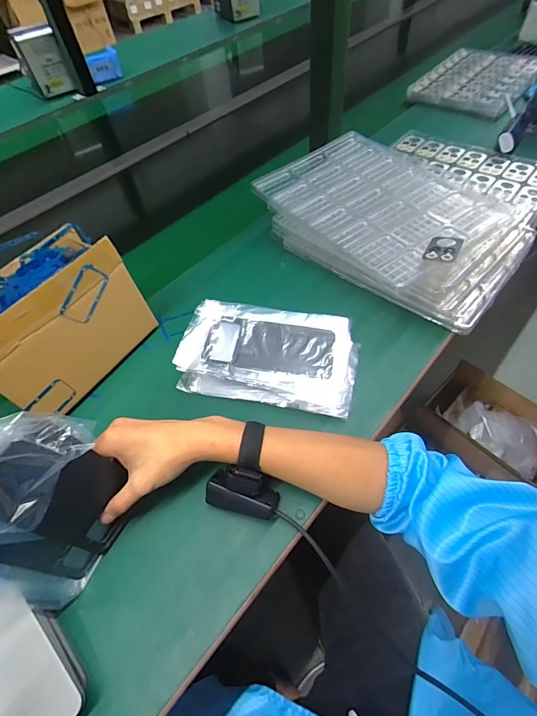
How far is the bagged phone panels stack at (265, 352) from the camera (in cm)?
45.2
